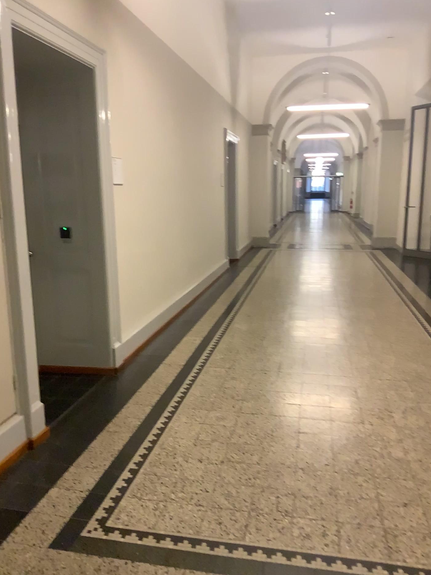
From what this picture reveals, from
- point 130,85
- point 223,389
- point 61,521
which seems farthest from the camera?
point 130,85

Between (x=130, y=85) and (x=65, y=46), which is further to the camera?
(x=130, y=85)

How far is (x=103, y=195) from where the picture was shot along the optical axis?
376 cm

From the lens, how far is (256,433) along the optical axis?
9.98ft

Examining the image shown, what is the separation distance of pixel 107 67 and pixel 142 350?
2.44 m

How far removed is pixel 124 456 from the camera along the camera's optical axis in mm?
2771

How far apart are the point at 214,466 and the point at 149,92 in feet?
11.7

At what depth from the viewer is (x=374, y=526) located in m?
2.20

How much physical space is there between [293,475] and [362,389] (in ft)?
4.30

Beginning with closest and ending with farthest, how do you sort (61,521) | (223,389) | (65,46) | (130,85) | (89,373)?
(61,521) → (65,46) → (223,389) → (89,373) → (130,85)

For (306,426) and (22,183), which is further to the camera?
(22,183)

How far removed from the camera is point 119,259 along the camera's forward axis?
13.7ft

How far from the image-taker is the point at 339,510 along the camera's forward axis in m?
2.32

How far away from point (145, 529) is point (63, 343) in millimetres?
2181

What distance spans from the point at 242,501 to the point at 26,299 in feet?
5.15

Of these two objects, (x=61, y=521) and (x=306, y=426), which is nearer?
(x=61, y=521)

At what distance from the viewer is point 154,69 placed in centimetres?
485

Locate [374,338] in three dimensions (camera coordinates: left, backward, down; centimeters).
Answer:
(-156, -484, 50)

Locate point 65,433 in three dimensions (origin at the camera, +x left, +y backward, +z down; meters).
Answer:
(0.91, -3.03, 0.89)

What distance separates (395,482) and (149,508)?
124cm

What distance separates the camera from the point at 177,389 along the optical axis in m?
3.70

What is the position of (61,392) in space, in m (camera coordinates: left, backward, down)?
(1.13, -3.64, 0.77)

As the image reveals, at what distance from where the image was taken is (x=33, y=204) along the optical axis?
388 cm
